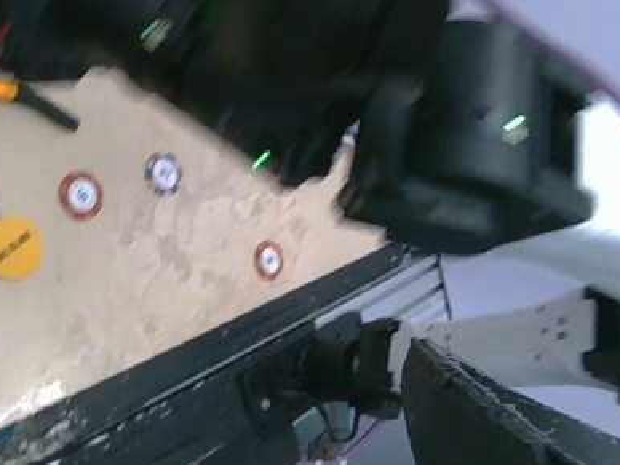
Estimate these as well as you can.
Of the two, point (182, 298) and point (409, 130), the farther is point (182, 298).
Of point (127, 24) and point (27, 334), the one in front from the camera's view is point (127, 24).
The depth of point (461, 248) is 0.266 meters.
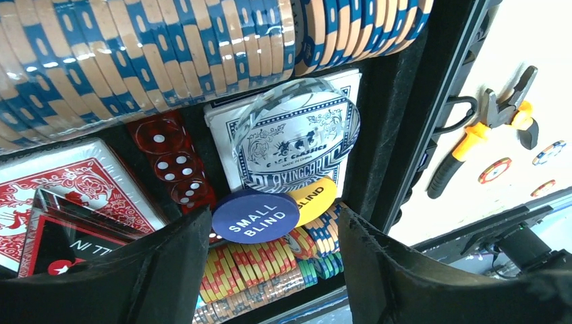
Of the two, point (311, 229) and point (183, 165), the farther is point (311, 229).
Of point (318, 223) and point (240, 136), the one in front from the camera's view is point (240, 136).
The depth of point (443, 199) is 0.334 meters.
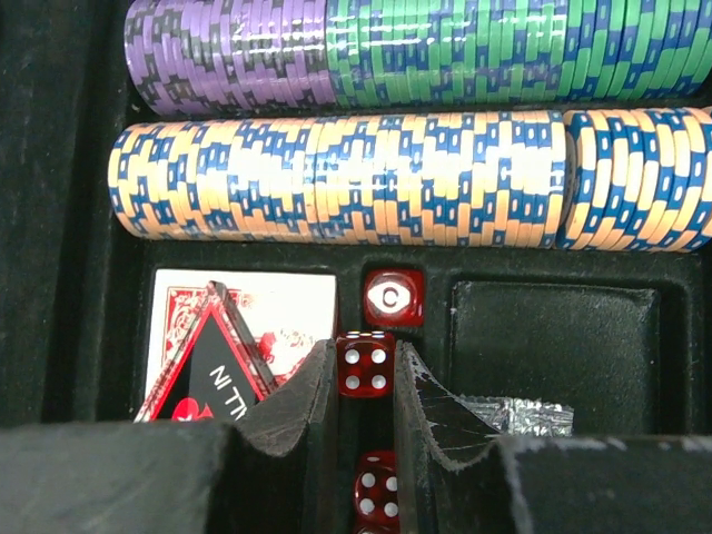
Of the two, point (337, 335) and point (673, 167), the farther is point (337, 335).
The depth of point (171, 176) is 0.148 meters.
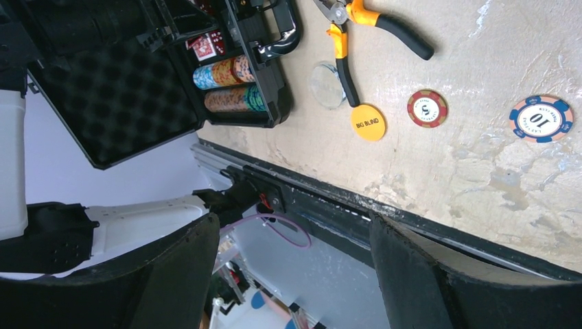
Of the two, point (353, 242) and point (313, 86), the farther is point (353, 242).
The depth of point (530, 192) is 0.268 meters.
